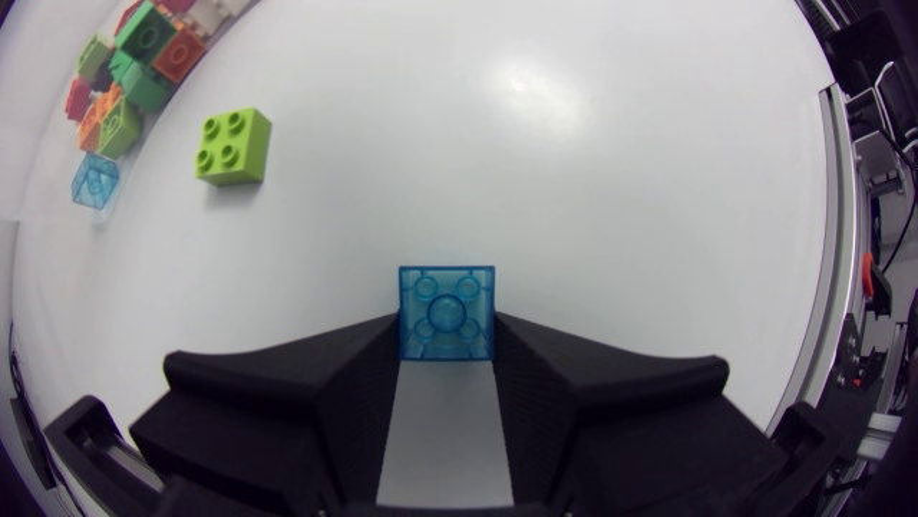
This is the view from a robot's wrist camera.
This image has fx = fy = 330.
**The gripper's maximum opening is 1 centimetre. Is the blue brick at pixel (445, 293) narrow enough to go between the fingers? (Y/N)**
N.

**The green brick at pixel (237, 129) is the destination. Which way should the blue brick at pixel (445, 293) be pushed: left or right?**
left

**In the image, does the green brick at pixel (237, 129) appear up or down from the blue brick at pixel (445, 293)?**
up

